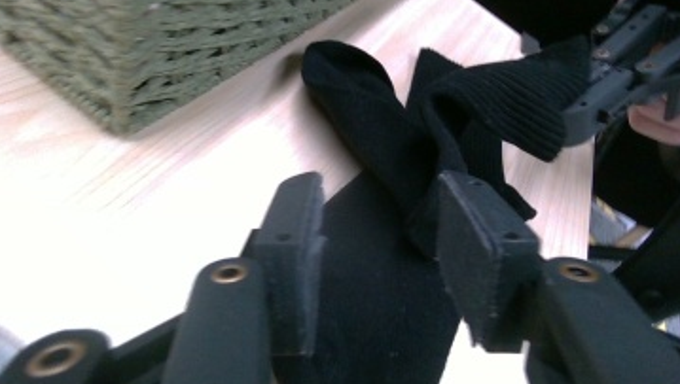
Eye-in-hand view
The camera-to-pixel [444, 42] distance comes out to 13 inches.
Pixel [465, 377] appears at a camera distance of 7 inches.
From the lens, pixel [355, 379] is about 6 inches away.
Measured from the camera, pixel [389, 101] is 8 inches away.
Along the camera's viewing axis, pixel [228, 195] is 7 inches out.
